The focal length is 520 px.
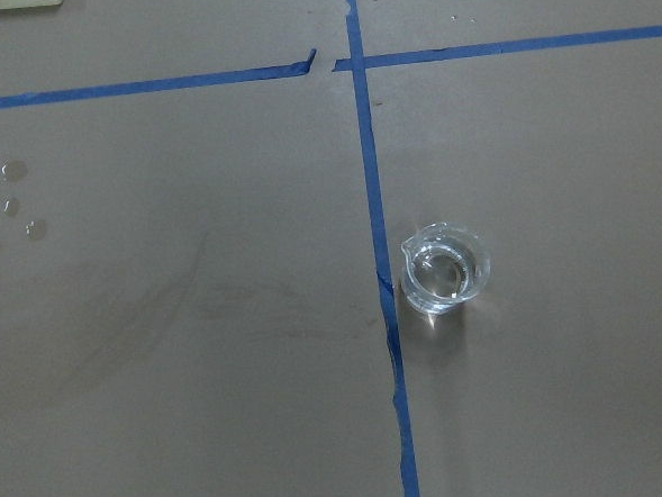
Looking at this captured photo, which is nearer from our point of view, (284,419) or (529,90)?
(284,419)

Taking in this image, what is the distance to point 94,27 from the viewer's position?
43.0 centimetres

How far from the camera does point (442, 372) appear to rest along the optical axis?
0.348m

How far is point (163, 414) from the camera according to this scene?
1.139 ft

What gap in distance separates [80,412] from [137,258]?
11.1 centimetres

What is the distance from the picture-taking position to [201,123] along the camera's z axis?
40.3 cm

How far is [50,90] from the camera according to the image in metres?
0.416

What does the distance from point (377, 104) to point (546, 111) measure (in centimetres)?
12.9

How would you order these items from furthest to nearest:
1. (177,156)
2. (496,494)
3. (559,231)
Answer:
(177,156)
(559,231)
(496,494)

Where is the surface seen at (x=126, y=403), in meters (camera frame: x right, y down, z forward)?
(-0.138, 0.104, 0.350)

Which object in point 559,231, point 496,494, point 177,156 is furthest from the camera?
point 177,156

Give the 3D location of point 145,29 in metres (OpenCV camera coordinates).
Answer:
(-0.151, -0.179, 0.427)

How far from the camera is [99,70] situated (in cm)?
41.9

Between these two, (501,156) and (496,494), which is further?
(501,156)

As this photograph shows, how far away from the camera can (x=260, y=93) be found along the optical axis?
1.339 ft

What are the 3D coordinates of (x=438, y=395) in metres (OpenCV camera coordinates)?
(0.072, 0.098, 0.344)

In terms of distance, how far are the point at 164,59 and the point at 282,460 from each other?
12.53 inches

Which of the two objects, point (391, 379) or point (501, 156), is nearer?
point (391, 379)

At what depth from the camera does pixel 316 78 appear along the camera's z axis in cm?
41.0

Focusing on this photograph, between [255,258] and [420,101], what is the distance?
0.174 meters

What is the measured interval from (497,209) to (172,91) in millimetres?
265

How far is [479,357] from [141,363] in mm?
231

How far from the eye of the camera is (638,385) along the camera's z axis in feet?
1.118
